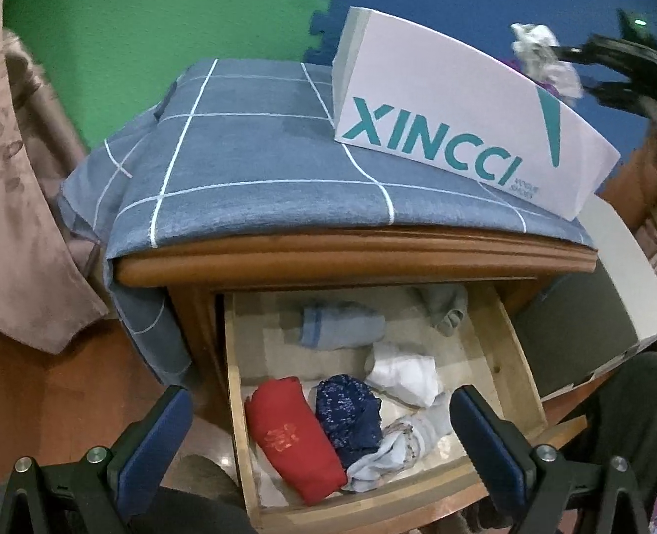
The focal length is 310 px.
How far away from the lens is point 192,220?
14.1cm

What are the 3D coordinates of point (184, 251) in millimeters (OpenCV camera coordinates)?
(-74, -9, 145)

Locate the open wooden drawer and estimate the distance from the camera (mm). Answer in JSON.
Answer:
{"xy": [508, 350], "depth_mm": 366}

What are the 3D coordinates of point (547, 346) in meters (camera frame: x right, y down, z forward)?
(0.393, 0.130, 0.433)

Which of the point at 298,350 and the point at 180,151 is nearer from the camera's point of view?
the point at 180,151

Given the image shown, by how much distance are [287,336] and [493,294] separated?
29.7cm

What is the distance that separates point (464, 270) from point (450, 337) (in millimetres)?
249

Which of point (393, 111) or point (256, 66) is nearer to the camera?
point (393, 111)

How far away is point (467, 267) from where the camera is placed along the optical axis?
20.2 cm

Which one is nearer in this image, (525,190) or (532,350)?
(525,190)

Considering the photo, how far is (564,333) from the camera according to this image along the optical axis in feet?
1.304

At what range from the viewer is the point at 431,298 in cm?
43.2

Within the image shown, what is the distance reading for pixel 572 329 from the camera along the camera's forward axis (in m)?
0.382

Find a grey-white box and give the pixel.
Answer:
[613,280]

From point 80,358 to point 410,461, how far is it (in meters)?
0.675

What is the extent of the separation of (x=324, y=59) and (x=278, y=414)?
1.804 feet

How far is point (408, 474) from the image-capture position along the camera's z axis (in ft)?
0.923

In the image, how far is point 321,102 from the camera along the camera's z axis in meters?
0.297

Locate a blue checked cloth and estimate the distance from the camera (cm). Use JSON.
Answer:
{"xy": [244, 160], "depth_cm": 18.8}

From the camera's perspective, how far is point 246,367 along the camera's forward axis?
1.073ft
